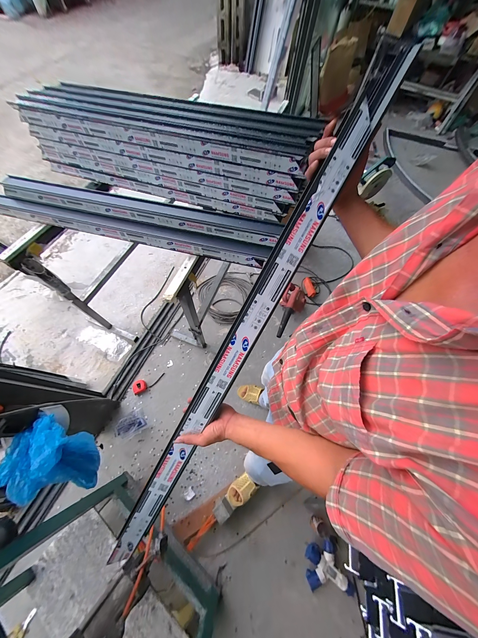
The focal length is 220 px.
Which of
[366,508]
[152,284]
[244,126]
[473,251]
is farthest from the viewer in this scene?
[152,284]

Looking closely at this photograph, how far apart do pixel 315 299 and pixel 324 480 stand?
4.588 ft

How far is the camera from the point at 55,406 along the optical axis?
28.28 inches

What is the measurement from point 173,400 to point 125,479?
0.407 meters

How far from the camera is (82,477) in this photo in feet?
2.274

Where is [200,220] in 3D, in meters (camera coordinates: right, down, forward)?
(-0.134, -0.341, 0.748)

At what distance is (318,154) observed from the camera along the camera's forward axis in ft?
1.377

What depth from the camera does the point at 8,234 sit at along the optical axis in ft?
5.608

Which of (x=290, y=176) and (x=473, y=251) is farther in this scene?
(x=290, y=176)

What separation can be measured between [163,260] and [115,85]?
1.454 metres

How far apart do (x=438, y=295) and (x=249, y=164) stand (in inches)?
28.01

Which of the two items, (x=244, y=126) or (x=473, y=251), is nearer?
(x=473, y=251)

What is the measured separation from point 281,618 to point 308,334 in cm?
144.5

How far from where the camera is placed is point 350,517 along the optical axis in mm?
233

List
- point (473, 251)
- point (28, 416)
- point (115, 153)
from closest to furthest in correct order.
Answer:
point (473, 251) → point (28, 416) → point (115, 153)

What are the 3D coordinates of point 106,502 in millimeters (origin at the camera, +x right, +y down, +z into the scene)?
(-612, 849, 999)

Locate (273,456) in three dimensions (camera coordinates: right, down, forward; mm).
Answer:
(63, 251, 394)

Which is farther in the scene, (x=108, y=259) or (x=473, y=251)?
(x=108, y=259)

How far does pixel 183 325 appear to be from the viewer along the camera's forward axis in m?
1.514

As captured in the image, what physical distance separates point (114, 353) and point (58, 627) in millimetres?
1095

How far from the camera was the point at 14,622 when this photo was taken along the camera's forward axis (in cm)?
89.4

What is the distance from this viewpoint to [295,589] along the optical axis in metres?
0.998

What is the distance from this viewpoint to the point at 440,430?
153 mm
